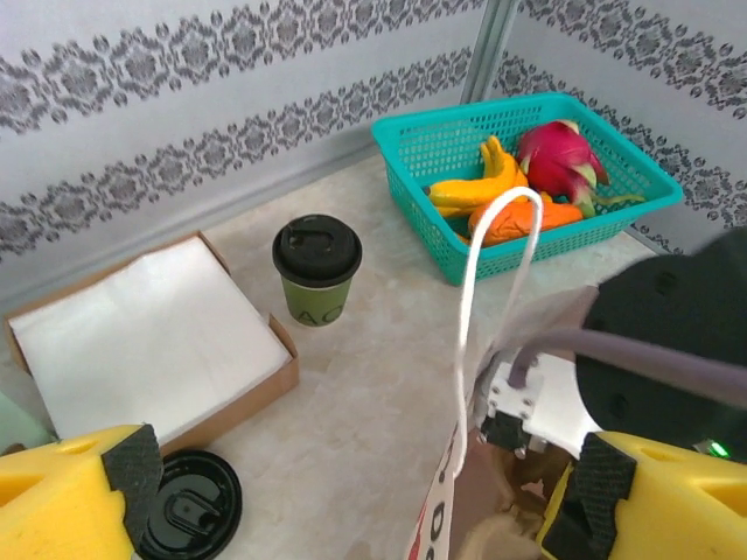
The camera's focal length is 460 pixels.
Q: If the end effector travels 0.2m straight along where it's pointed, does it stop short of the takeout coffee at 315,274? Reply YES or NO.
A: YES
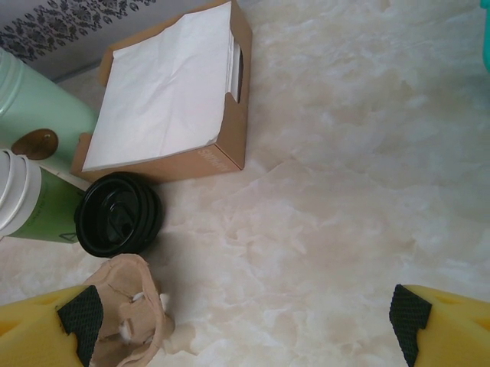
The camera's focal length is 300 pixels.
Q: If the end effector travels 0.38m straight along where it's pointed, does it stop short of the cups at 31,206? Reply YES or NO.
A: NO
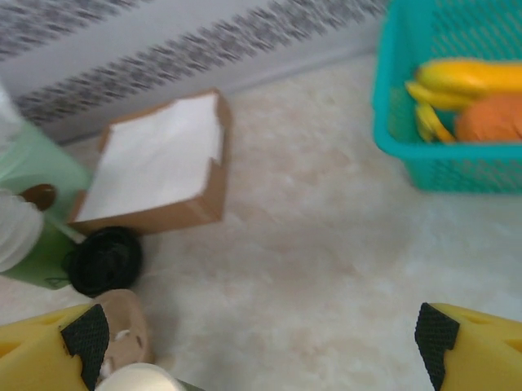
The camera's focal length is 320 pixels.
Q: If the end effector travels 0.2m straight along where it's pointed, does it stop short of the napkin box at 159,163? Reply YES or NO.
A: YES
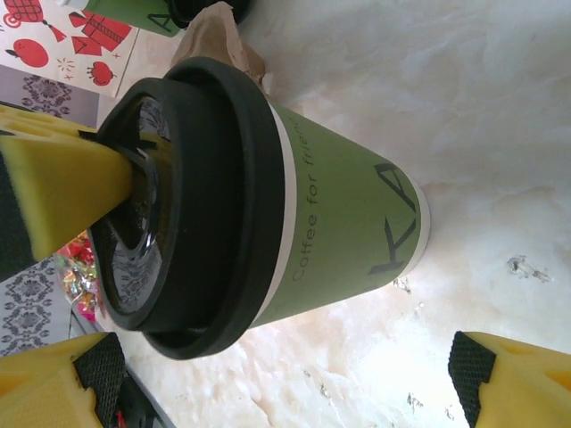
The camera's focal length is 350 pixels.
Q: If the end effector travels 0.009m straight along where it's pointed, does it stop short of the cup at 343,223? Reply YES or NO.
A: YES
